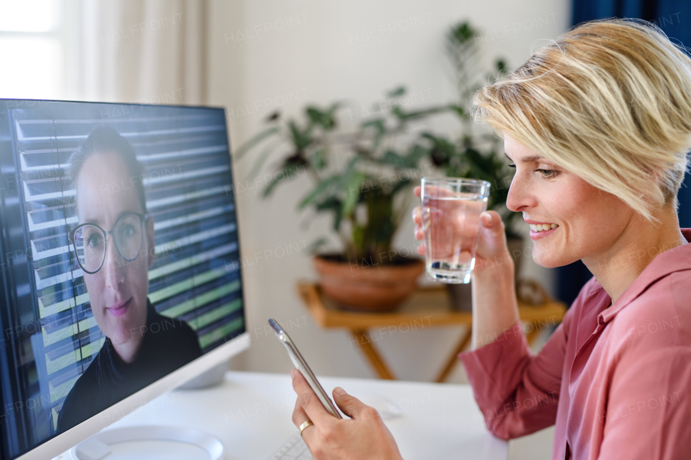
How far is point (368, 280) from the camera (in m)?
1.849
